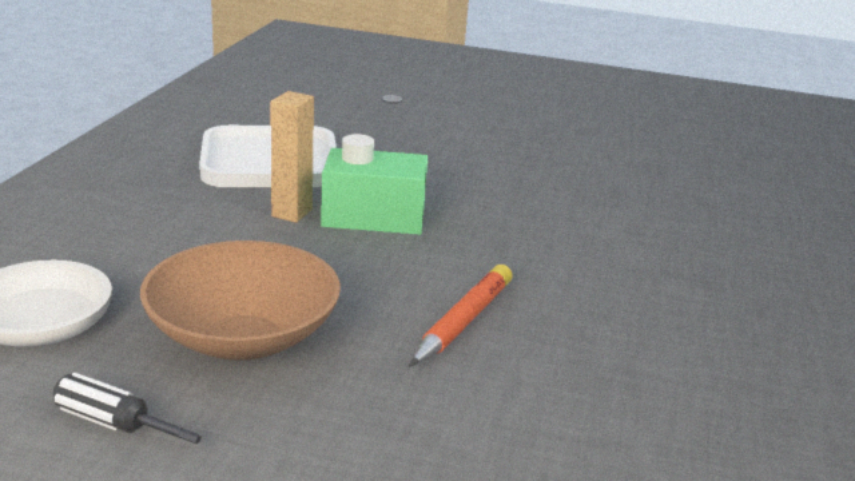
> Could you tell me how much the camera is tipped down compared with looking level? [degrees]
27 deg
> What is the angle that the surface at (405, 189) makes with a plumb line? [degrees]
0 deg
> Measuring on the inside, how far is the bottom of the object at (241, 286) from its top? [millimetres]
34 millimetres
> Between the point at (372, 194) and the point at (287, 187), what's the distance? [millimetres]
62 millimetres
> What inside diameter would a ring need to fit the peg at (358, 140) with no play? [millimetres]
23 millimetres
